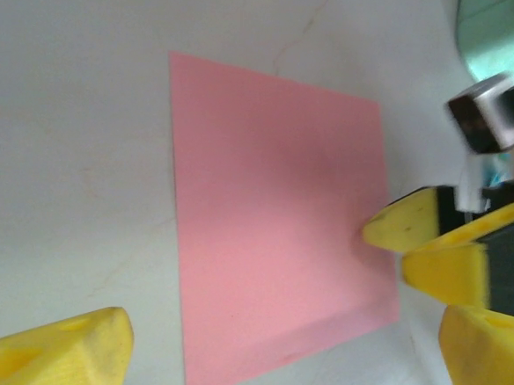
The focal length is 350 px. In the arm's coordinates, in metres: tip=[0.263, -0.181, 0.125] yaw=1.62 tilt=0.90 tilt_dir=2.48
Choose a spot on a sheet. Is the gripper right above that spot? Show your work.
Sheet: pixel (279, 222)
Spot straight below the gripper: (150, 295)
Error right in the picture: about 0.083 m
Error up in the picture: about 0.041 m
Picture right, in the arm's axes = (cos(yaw), sin(yaw)) = (cos(1.62), sin(1.62)) = (-0.049, 0.999)
Picture up, in the arm's axes = (-sin(yaw), cos(yaw)) = (-0.999, -0.049)
Move = error right * picture right + error up * picture up = 0.083 * (-0.049, 0.999) + 0.041 * (-0.999, -0.049) = (-0.045, 0.081) m
Goal = tip + move = (0.263, -0.181) + (-0.045, 0.081) = (0.218, -0.100) m
Distance to move = sqrt((-0.045)^2 + 0.081^2) = 0.093 m
Lined up (within 0.02 m)? 0.093 >= 0.02, so no
